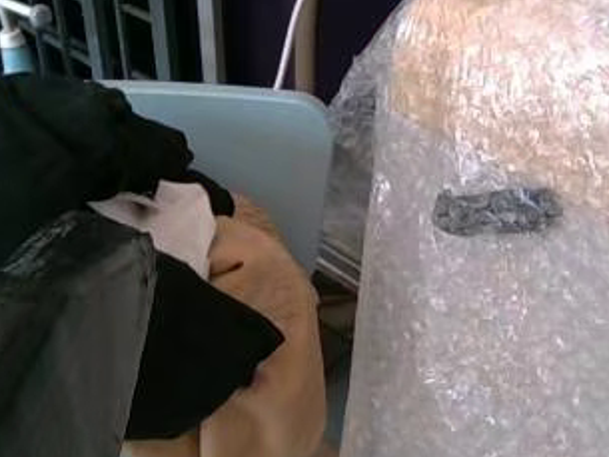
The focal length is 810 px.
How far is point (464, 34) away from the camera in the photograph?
0.292 m

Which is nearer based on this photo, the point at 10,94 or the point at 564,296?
the point at 564,296

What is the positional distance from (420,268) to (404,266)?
1.1 cm

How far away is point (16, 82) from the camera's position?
1.479 feet

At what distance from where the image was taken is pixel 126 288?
9.4 centimetres

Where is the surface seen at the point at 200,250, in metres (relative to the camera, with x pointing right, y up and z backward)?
(-0.058, -0.012, -0.460)

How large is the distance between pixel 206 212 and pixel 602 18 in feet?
0.923

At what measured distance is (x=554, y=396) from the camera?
28.4cm

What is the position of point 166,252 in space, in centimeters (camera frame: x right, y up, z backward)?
(-7.4, -1.2, -44.5)

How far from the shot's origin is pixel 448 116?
0.305m

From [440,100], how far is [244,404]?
220 mm

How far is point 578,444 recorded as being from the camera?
10.96 inches

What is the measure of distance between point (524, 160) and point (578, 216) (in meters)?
0.028

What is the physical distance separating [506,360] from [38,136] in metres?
0.243

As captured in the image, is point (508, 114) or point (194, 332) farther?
point (194, 332)

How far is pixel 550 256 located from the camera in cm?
27.6

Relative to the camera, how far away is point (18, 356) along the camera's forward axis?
2.68 inches

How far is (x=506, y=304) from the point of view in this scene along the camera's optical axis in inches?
11.67

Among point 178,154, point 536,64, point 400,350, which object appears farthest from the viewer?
point 178,154

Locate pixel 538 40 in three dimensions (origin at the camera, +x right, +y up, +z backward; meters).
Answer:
(0.078, 0.063, -0.266)

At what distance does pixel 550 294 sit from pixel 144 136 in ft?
0.861

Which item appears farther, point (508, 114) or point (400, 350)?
point (400, 350)

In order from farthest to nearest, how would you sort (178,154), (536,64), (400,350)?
(178,154) > (400,350) > (536,64)
